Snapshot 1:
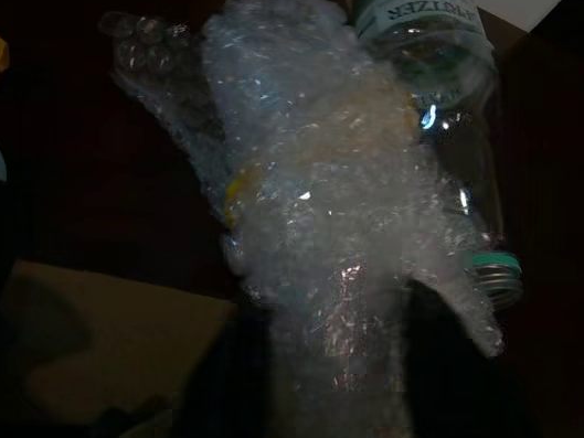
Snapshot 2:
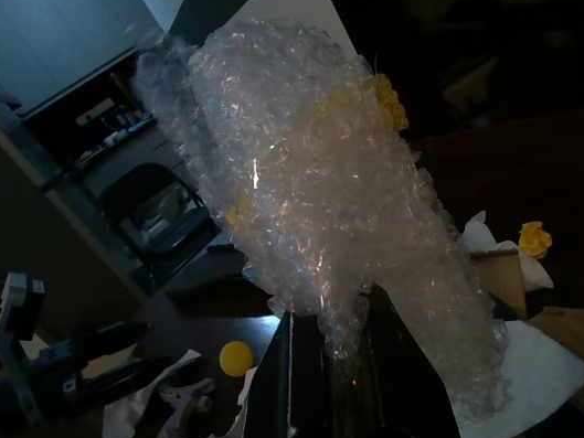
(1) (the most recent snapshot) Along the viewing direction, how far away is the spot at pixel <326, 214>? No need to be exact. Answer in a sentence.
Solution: From where the picture was taken, the spot at pixel <326, 214> is about 10 centimetres away.
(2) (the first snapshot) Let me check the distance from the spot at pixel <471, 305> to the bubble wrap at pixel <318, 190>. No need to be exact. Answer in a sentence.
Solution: The distance from the spot at pixel <471, 305> to the bubble wrap at pixel <318, 190> is 5 centimetres.
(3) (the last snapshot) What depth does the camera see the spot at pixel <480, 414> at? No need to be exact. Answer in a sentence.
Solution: The range from the camera to the spot at pixel <480, 414> is 12 centimetres.
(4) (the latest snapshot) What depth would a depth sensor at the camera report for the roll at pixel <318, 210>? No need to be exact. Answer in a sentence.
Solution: The roll at pixel <318, 210> sits 10 centimetres from the camera.
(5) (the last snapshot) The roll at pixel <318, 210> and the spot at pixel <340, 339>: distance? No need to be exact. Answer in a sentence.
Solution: In the real scene, the roll at pixel <318, 210> and the spot at pixel <340, 339> are separated by 3 centimetres, point to point.
